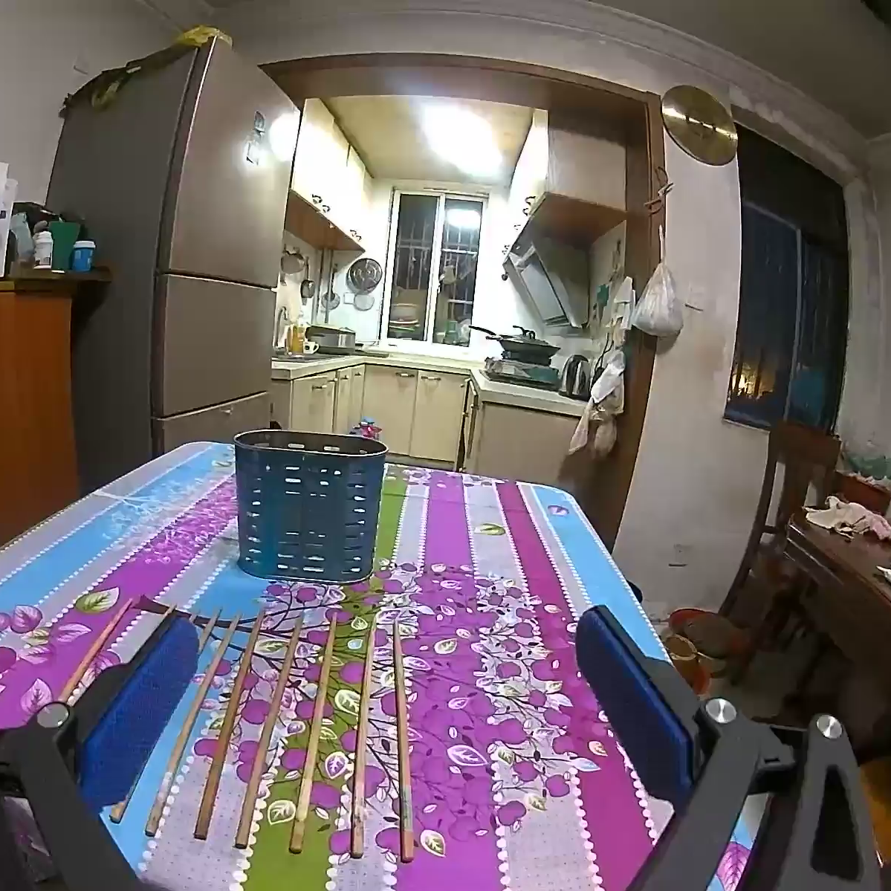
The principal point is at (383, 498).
Determine the 3D coordinates of the tall grey refrigerator in the camera frame, defined as x right, y up, z backward, and express them in millimetres.
(-502, 740, -808)
